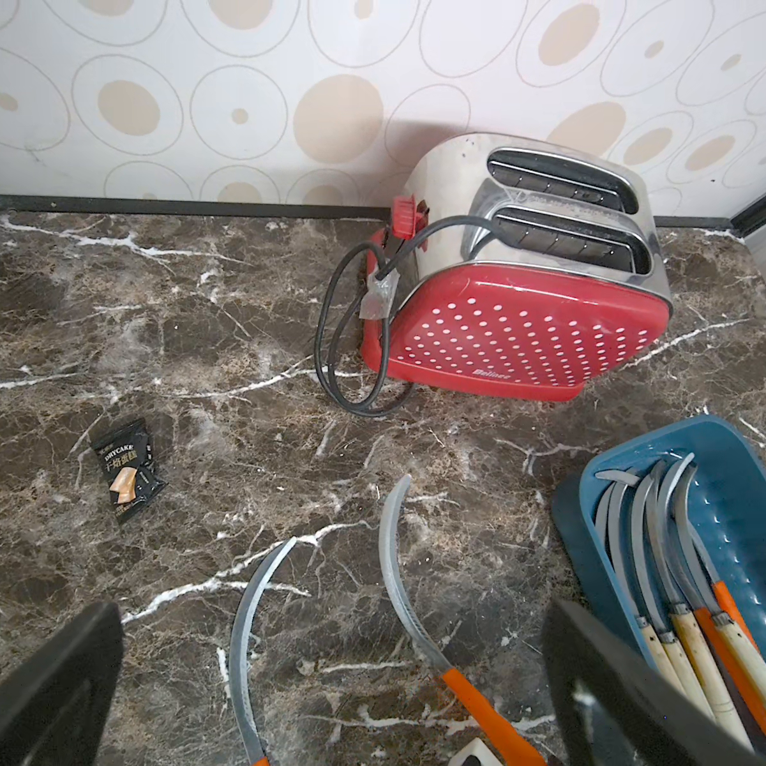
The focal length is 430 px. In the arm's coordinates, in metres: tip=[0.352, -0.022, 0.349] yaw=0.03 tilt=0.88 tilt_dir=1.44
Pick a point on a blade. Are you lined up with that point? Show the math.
Blade: pixel (238, 652)
Where the gripper would land if lowered vertically: (265, 588)
Gap right in the picture ~ -0.021 m
Gap up in the picture ~ -0.049 m
Picture right, in the arm's axes = (cos(yaw), sin(yaw)) = (cos(0.03), sin(0.03)) = (1.000, 0.030)
Picture up, in the arm's axes = (-sin(yaw), cos(yaw)) = (-0.030, 1.000)
Move = gap right * picture right + gap up * picture up = -0.021 * (1.000, 0.030) + (-0.049) * (-0.030, 1.000) = (-0.020, -0.050) m
Goal = tip + move = (0.352, -0.022) + (-0.020, -0.050) = (0.332, -0.072) m
Distance to move = sqrt((-0.020)**2 + (-0.050)**2) = 0.054 m
Lined up (within 0.02 m)? 0.054 >= 0.02, so no
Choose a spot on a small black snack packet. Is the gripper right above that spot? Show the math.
Small black snack packet: pixel (123, 448)
Where the gripper would land if lowered vertically: (265, 588)
Gap right in the picture ~ -0.140 m
Gap up in the picture ~ 0.115 m
Picture right, in the arm's axes = (cos(yaw), sin(yaw)) = (cos(0.03), sin(0.03)) = (1.000, 0.030)
Picture up, in the arm's axes = (-sin(yaw), cos(yaw)) = (-0.030, 1.000)
Move = gap right * picture right + gap up * picture up = -0.140 * (1.000, 0.030) + 0.115 * (-0.030, 1.000) = (-0.143, 0.111) m
Goal = tip + move = (0.352, -0.022) + (-0.143, 0.111) = (0.209, 0.089) m
Distance to move = sqrt((-0.143)**2 + 0.111**2) = 0.181 m
Lined up (within 0.02 m)? 0.181 >= 0.02, so no
